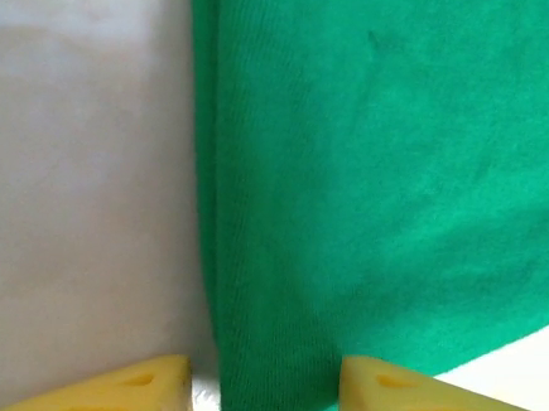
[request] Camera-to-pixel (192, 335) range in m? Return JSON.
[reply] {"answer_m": 0.091}
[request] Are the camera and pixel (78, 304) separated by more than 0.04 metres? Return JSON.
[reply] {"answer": true}
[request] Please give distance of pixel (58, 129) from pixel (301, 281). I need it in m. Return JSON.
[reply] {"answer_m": 0.051}
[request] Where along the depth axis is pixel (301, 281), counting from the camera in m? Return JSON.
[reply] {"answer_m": 0.096}
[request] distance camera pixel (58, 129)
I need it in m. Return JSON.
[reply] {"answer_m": 0.070}
